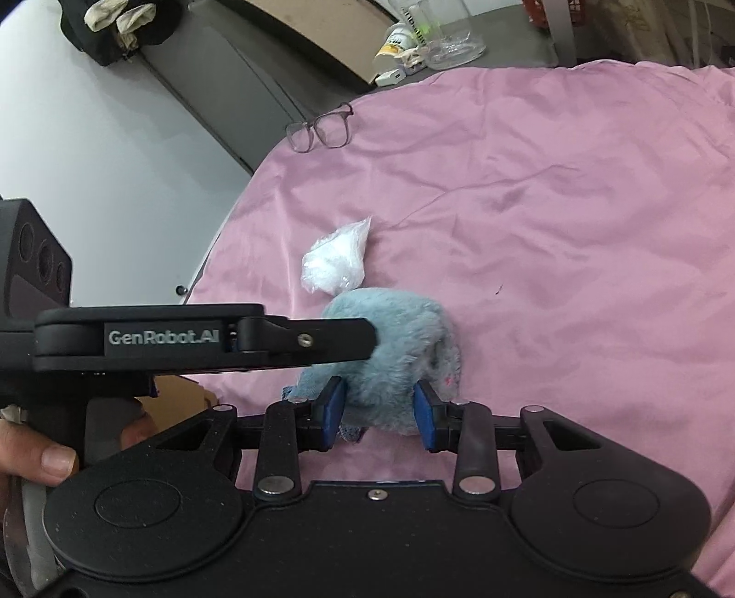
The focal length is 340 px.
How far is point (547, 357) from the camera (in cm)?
18.0
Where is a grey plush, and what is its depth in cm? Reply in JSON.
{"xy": [417, 345], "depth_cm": 15.3}
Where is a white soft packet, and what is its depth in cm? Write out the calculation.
Pixel: (333, 268)
Edges: (330, 294), (338, 229)
Apparent span = √((338 − 330)² + (294 − 229)²) = 65 px
Real span ≈ 5.8 cm
Distance = focal length × real span ÷ apparent span = 340 × 5.8 ÷ 65 = 30.3 cm
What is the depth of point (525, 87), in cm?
29.4
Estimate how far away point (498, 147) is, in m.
0.284
